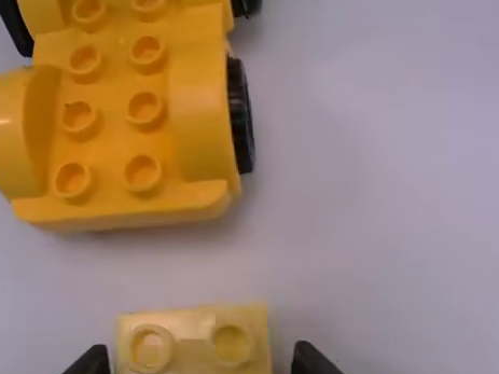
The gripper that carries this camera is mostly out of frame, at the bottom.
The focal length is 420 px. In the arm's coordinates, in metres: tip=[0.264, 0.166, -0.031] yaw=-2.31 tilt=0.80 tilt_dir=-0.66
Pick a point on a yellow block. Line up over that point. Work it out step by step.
Yellow block: pixel (108, 136)
Where the gripper would land: (202, 366)
Gap right in the image ≈ -0.021 m
Gap up in the image ≈ 0.053 m
Image right, in the arm's axes = (cos(yaw), sin(yaw)) = (cos(-2.31), sin(-2.31)) = (-0.674, -0.739)
Image up, in the arm's axes = (-sin(yaw), cos(yaw)) = (0.739, -0.674)
Move = gap right · image right + gap up · image up = -0.021 · (-0.674, -0.739) + 0.053 · (0.739, -0.674) = (0.053, -0.020) m
New position = tip + move = (0.264, 0.166) + (0.053, -0.020) = (0.317, 0.146) m
Length of the move = √(0.053² + (-0.020)²) = 0.057 m
Lined up to begin with (within 0.02 m)? 0.057 ≥ 0.02, so no
